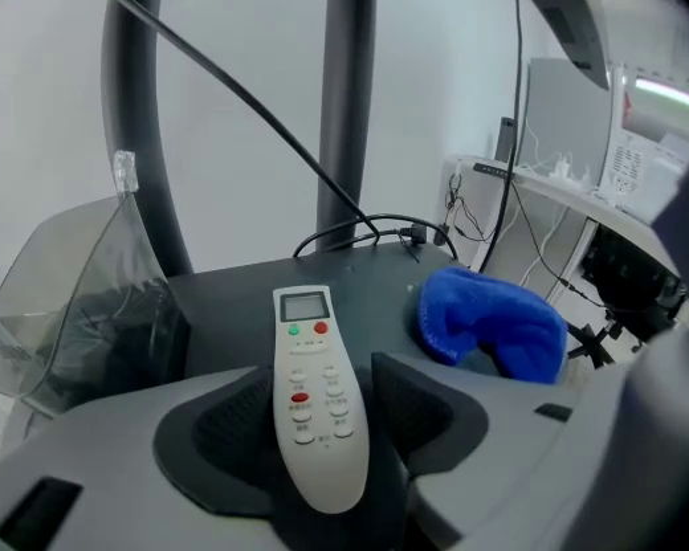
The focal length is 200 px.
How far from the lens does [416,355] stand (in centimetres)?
13.0

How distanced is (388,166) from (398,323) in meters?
0.620

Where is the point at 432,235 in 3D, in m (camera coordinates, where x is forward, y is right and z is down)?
(0.898, 0.415, -0.184)

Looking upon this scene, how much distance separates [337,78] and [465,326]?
226mm

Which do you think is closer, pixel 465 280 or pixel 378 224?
pixel 465 280

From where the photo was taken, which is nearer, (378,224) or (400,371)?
(400,371)

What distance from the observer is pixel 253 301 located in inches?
5.93

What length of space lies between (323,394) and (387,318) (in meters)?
0.076

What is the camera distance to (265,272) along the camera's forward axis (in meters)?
0.182

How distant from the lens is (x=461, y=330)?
0.416 feet

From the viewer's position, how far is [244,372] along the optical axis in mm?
92

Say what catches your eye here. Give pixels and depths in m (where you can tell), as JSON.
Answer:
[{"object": "blue cloth", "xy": [492, 319], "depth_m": 0.121}, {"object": "black cable", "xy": [370, 229]}, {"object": "white remote control", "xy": [316, 382], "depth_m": 0.106}]

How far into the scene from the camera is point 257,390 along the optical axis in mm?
89

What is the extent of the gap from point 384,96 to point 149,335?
73.2 cm

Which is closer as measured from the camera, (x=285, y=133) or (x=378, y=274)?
(x=285, y=133)

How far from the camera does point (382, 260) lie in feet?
0.721

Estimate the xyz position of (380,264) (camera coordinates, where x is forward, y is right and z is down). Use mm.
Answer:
(213, 39, -12)

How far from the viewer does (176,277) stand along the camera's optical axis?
0.155 m
